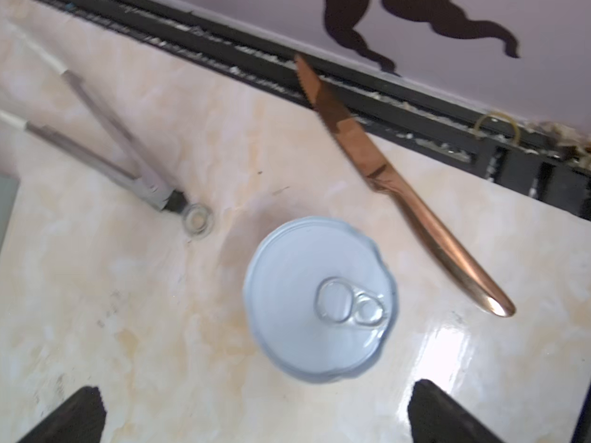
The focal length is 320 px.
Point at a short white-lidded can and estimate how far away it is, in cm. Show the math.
Pixel: (319, 288)
Edge pixels: (246, 311), (396, 286)
Apparent size = √((396 - 246)² + (311 - 286)²) = 152 px
Actual size ≈ 7.4 cm
Depth = focal length · actual size / apparent size = 320 · 7.4 / 152 = 15.6 cm
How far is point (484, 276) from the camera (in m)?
0.196
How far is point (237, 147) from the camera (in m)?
0.246
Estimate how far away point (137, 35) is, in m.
0.305
